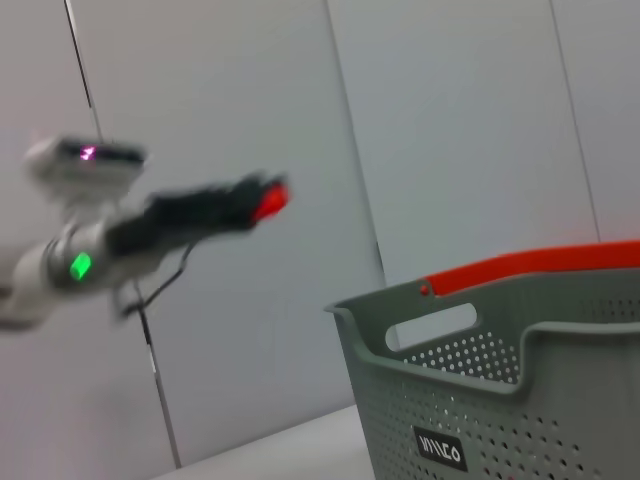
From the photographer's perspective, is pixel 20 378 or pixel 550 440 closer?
pixel 550 440

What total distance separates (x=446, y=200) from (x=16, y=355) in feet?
1.854

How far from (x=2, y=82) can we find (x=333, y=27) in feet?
1.515

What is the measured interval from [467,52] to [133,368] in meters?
0.571

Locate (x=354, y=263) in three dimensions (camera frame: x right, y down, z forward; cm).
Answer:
(4.4, 3.4, 93.0)

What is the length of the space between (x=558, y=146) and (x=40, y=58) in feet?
2.075

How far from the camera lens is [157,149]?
0.825m

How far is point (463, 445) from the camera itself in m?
0.383

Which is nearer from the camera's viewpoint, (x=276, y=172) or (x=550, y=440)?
(x=550, y=440)

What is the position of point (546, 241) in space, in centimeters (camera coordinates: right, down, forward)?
(23.3, 0.0, 64.5)

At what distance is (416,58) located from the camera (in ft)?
2.525

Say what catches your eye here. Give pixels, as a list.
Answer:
- small red block (270, 200)

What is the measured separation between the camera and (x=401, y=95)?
31.83 inches

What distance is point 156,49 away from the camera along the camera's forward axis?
2.730 ft

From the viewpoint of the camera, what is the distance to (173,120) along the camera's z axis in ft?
2.739

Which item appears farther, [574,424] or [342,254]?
[342,254]

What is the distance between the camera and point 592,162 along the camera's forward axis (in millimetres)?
576

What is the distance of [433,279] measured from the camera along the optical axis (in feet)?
2.053
